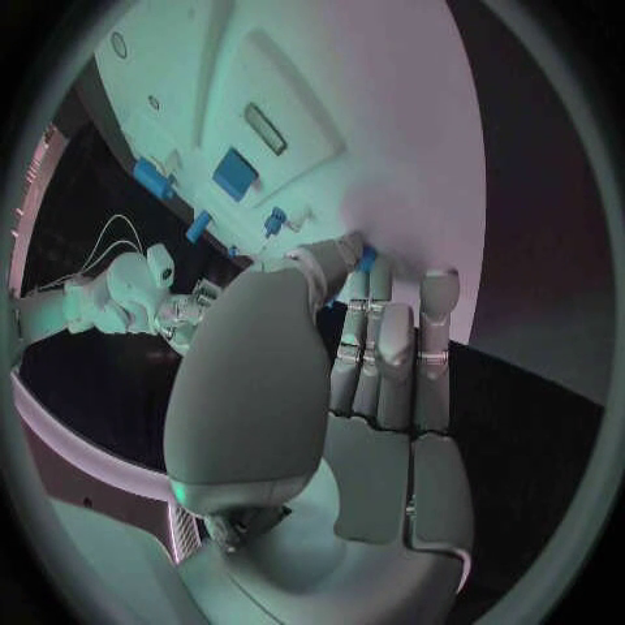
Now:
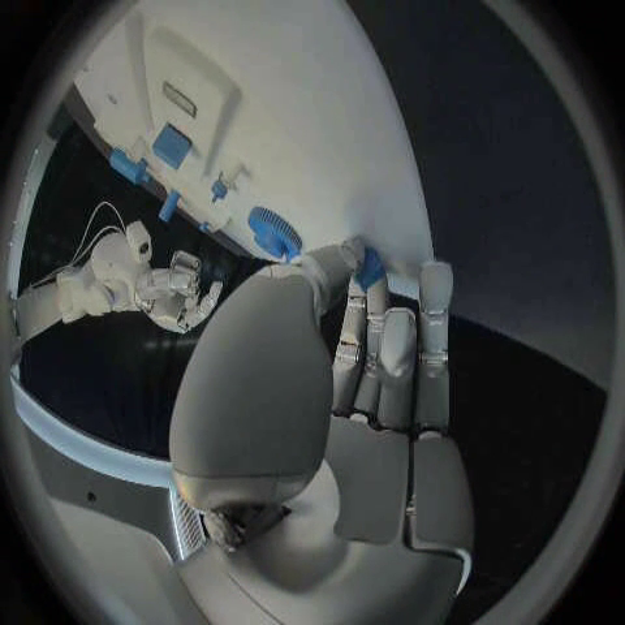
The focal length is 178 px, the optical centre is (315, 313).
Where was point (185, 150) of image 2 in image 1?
[249, 182]
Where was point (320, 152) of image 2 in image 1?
[407, 223]
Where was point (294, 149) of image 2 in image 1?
[381, 213]
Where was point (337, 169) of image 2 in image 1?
[417, 239]
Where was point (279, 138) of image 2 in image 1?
[368, 199]
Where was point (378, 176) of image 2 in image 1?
[451, 252]
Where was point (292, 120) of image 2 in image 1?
[391, 190]
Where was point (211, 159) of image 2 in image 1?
[272, 194]
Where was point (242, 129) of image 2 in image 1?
[328, 178]
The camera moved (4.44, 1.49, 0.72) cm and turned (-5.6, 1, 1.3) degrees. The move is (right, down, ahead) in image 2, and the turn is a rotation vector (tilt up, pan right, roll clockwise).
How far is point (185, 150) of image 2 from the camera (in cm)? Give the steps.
Match in image 1: (249, 182)
Lens distortion: too large to triangulate
Estimated depth ≈ 8.0 cm
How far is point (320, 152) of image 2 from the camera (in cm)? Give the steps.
Match in image 1: (407, 223)
Lens distortion: too large to triangulate
Estimated depth ≈ 7.3 cm
